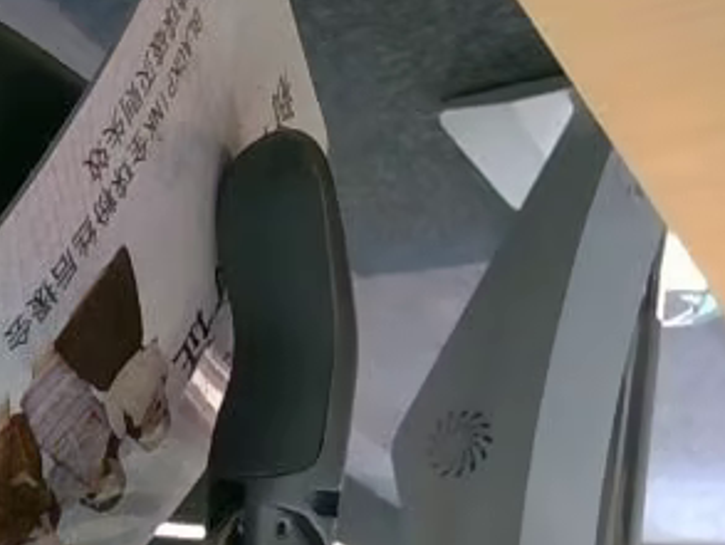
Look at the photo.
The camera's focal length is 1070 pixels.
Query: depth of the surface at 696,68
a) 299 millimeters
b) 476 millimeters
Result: a
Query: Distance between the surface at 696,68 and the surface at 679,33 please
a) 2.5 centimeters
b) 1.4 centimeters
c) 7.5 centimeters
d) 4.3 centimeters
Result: b
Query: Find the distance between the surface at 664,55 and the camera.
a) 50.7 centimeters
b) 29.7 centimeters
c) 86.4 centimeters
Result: b
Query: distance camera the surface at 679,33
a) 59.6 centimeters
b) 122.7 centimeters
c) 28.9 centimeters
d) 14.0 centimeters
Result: c
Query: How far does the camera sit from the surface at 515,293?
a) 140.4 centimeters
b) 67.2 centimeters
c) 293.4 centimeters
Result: a
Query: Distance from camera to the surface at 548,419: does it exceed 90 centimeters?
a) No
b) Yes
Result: b
